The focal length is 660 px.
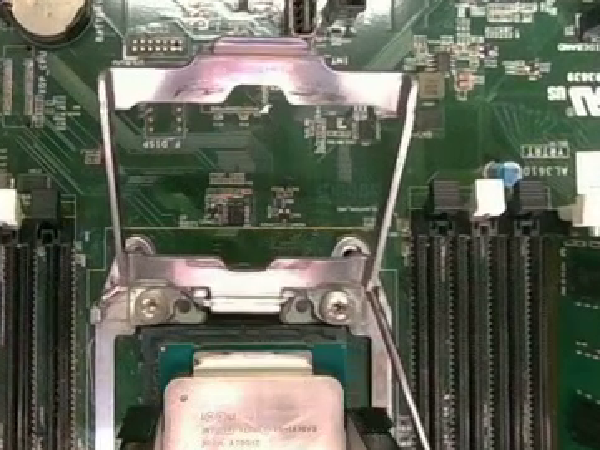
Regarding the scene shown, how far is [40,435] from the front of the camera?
0.536ft

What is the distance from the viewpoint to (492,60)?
17.9cm

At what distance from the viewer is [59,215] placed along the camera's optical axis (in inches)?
6.11

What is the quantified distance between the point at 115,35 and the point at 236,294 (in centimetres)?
7.4

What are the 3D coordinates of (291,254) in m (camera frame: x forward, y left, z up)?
(0.174, 0.003, -0.008)

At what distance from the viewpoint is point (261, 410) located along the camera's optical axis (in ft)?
0.529

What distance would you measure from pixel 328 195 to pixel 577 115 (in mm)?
70

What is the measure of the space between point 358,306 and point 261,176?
4.1 cm

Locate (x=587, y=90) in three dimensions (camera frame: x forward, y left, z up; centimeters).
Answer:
(18.2, -7.5, 3.6)

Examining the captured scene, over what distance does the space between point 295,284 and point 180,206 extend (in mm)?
35

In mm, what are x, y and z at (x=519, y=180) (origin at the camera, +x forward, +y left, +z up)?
(162, -51, 11)

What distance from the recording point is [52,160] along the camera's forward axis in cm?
16.4

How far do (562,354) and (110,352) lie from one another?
0.111 metres

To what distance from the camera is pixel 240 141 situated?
170mm

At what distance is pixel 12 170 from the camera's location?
0.535ft

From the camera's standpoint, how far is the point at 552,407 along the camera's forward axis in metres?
0.175

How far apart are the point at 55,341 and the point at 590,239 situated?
0.132 m

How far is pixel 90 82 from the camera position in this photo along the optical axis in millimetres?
164
